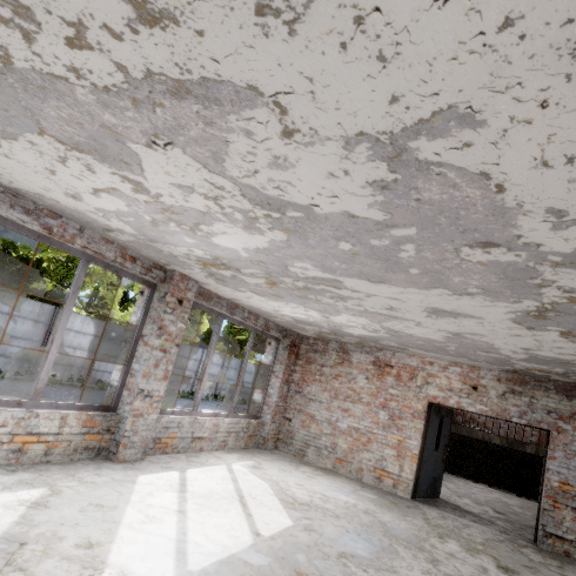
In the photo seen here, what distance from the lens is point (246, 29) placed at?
5.25 ft

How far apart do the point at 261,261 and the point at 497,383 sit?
21.1 feet

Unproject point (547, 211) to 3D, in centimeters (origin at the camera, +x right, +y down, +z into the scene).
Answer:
(152, -44, 222)

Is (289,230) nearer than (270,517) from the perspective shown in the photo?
Yes

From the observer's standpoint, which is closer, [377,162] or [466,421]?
[377,162]

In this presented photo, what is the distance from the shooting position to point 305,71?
1718 millimetres

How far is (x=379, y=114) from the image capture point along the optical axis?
6.06 feet

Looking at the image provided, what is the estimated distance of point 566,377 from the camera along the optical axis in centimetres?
699

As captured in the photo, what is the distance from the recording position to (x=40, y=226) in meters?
4.75

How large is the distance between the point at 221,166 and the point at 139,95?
2.20 ft

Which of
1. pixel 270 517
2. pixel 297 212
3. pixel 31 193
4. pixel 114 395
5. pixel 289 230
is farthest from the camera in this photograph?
pixel 114 395

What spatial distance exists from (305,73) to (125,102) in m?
1.17

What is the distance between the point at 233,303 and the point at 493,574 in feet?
20.6

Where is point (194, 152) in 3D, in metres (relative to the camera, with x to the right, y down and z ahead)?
(-0.63, -0.91, 2.61)

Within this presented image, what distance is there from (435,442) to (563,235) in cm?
785

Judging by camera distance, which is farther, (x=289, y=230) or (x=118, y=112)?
(x=289, y=230)

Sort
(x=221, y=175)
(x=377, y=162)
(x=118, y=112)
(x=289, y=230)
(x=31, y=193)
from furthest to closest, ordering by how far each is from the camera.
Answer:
(x=31, y=193), (x=289, y=230), (x=221, y=175), (x=118, y=112), (x=377, y=162)

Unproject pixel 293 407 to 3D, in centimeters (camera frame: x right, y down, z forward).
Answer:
(15, 328, 1006)

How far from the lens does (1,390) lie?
46.9 ft

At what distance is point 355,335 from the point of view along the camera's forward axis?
27.6 ft

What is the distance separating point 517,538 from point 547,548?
1.57ft

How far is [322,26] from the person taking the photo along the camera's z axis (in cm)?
150

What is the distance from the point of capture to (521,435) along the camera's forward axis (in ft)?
48.4
